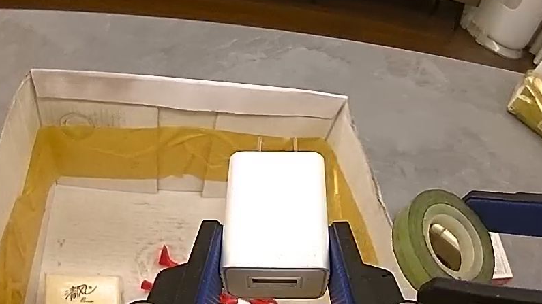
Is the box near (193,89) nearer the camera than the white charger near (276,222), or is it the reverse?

white charger

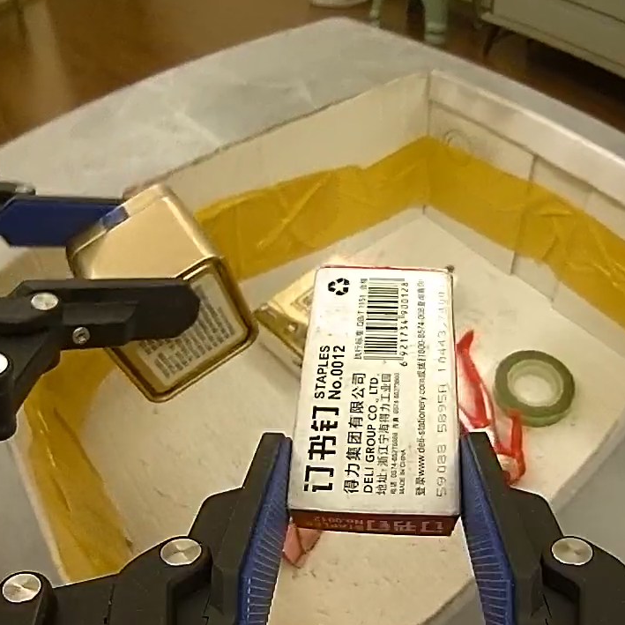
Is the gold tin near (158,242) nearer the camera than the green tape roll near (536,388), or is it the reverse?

gold tin

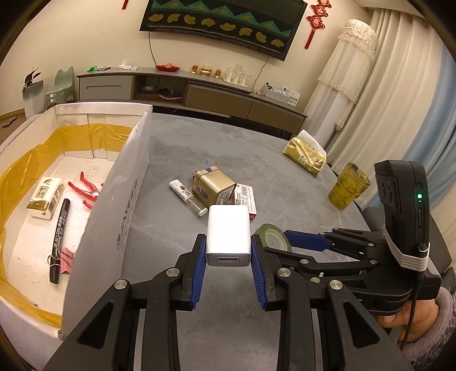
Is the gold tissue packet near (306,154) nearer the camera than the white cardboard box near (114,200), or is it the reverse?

white cardboard box

